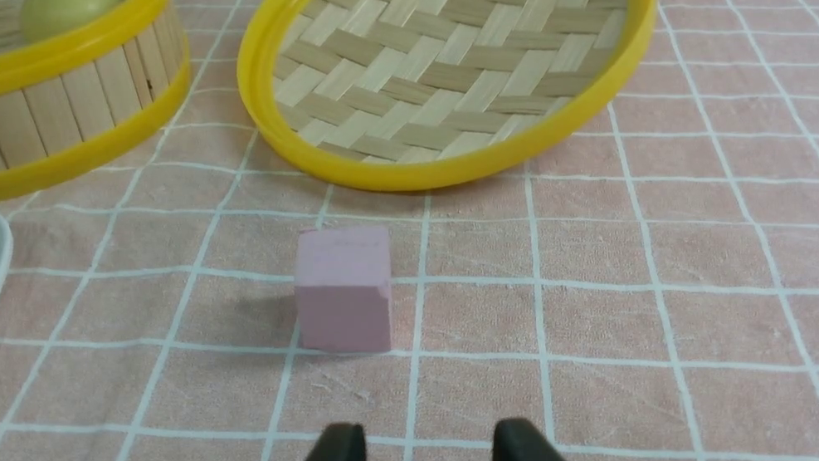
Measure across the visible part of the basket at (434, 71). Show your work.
Actual span ≈ 21.0 cm
Edges: (238, 80), (626, 80)
Span in the image = 626 − 238 = 388 px
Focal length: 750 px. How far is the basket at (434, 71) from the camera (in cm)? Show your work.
Depth = focal length × actual span ÷ span in the image = 750 × 21.0 ÷ 388 = 40.6 cm
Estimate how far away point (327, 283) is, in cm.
27.2
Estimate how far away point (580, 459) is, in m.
0.257
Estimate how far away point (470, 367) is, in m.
0.289
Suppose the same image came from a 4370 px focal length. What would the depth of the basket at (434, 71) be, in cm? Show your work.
Depth = focal length × actual span ÷ span in the image = 4370 × 21.0 ÷ 388 = 236.5 cm
